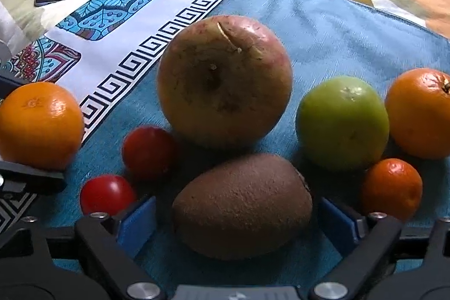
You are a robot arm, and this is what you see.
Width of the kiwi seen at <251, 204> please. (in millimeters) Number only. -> 64
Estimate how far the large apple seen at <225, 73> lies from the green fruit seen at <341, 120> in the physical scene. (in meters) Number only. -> 0.06
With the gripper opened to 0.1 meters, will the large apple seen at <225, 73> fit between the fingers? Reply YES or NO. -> YES
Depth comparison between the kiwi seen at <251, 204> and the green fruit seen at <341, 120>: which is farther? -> green fruit
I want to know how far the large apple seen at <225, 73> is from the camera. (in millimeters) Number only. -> 147
